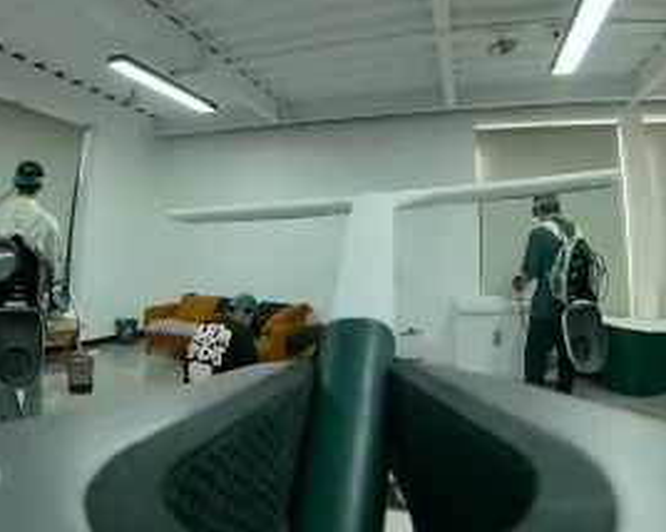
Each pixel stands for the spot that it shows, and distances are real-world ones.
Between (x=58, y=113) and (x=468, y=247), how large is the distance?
4419mm

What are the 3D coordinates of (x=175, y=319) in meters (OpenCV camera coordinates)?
(-1.719, 0.625, 4.069)

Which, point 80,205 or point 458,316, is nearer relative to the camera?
point 458,316

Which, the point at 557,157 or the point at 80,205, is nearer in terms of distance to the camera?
the point at 557,157

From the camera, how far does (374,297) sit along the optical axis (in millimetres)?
115

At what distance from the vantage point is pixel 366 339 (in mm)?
107

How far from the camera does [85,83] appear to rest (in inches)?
128.54

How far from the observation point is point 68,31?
2.248 metres

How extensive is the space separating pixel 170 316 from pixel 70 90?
267.7cm

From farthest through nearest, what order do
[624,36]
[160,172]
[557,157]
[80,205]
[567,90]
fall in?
[160,172]
[80,205]
[557,157]
[567,90]
[624,36]

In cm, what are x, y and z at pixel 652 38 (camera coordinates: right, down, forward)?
(256.0, -166.5, 202.2)

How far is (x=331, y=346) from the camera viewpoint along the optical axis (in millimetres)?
109

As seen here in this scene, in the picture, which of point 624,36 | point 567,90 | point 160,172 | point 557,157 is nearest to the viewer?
point 624,36

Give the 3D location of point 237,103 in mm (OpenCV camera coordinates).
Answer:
(-1114, -1803, 3919)

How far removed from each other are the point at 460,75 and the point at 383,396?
11.761 ft

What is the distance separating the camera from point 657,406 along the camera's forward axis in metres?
2.397

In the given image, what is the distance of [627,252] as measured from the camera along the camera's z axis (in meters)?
3.177

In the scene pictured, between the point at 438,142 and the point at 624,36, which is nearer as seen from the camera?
the point at 624,36

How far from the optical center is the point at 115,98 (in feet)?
12.153

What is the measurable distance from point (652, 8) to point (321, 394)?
3152mm

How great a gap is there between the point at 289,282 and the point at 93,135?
2771mm

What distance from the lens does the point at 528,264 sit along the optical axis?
8.423 ft

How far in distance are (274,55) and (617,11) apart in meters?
2.665
